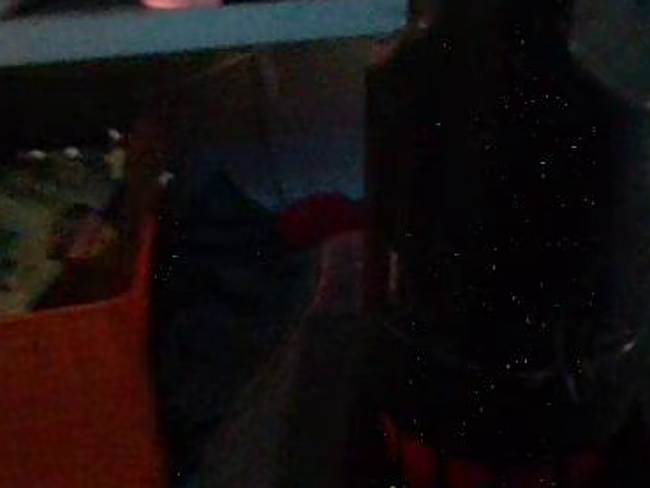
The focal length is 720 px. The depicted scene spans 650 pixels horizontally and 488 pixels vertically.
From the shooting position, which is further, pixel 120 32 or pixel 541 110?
pixel 120 32

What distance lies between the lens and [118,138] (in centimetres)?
62.0

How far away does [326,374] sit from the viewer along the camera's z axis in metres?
0.065

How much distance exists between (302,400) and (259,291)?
1.435 feet

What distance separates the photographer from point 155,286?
474mm

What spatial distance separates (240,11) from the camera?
0.378m

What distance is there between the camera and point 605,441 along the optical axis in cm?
5.9

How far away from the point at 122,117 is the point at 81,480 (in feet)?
1.019

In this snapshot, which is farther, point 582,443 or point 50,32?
point 50,32

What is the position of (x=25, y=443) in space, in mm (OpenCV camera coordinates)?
(-175, 117, 446)

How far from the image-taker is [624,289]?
54mm

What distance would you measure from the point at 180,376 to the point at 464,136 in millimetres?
439

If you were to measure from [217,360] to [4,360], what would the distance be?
0.399 feet

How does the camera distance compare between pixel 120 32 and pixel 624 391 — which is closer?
pixel 624 391

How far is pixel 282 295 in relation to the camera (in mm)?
508

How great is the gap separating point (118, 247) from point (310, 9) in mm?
236

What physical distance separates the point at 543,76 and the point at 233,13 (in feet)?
1.151

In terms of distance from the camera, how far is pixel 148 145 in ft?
1.920

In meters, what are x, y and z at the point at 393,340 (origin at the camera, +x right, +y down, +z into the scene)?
(0.006, 0.008, 0.061)

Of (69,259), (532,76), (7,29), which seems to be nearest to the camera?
(532,76)

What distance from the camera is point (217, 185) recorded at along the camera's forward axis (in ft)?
1.865

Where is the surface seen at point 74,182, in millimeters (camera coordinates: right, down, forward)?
(-191, -48, 577)

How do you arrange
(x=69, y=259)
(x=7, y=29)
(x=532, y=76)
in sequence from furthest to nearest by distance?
(x=69, y=259)
(x=7, y=29)
(x=532, y=76)
